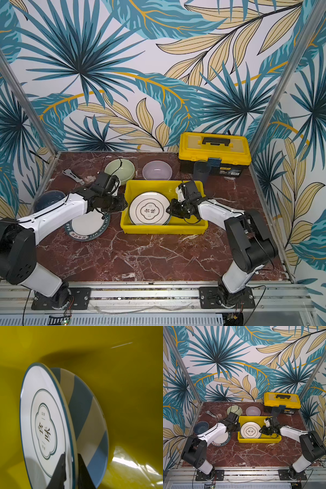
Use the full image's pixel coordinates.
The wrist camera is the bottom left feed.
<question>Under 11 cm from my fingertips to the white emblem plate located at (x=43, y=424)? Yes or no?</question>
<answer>yes</answer>
